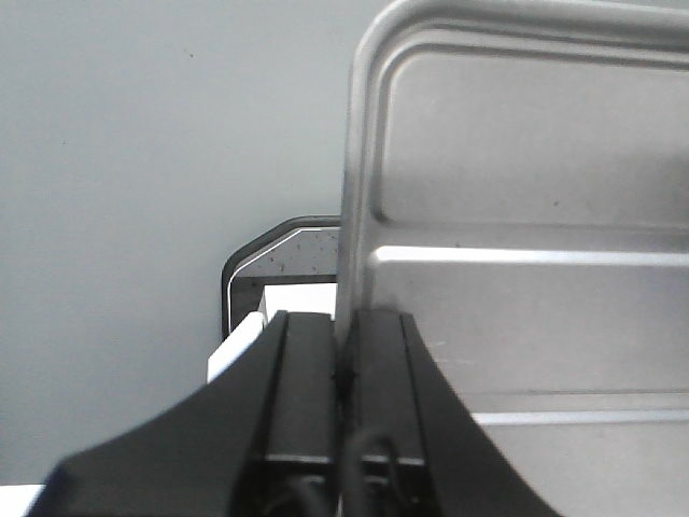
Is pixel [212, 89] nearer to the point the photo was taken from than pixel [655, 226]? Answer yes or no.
No.
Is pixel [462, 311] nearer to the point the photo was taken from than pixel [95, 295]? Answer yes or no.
Yes.
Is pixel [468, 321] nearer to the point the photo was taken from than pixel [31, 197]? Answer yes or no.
Yes.
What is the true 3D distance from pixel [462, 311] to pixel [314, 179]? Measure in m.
About 0.90 m.
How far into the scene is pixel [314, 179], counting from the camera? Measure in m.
About 1.03 m.
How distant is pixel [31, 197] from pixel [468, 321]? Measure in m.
About 1.06 m.
